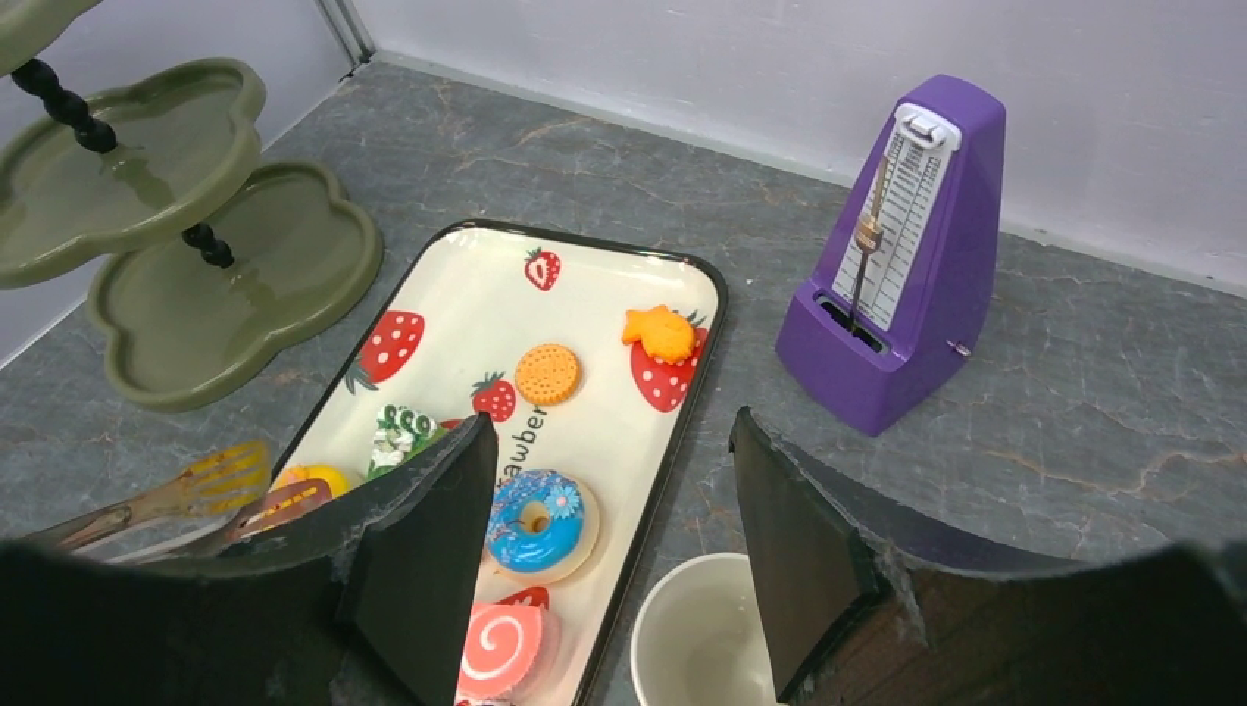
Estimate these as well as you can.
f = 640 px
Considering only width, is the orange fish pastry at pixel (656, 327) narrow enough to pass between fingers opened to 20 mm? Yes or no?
no

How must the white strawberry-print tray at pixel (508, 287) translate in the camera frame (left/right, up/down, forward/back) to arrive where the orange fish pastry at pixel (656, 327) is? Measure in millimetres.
right by 117 mm, down by 35 mm, back by 65 mm

